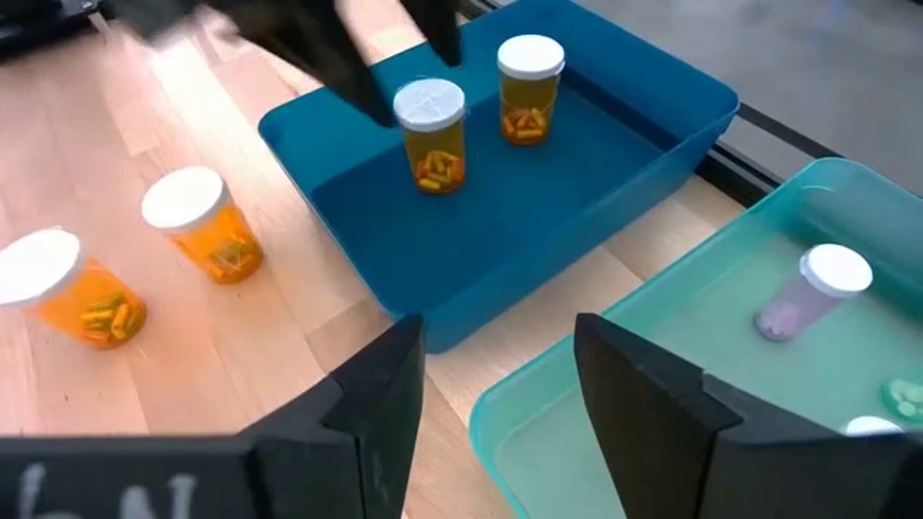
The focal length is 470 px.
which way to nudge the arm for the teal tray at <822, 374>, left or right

right

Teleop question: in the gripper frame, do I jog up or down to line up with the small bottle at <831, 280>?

down

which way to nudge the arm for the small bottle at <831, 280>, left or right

right

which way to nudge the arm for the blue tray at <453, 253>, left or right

left

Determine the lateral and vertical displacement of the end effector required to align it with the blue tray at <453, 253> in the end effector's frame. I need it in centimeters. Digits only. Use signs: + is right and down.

(-1.5, 4.9)

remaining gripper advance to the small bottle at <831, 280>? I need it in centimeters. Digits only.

10.5

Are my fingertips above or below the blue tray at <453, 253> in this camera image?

below

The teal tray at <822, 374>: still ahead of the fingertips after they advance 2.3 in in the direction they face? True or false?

true

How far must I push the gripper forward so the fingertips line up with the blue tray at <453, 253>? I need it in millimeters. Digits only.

198

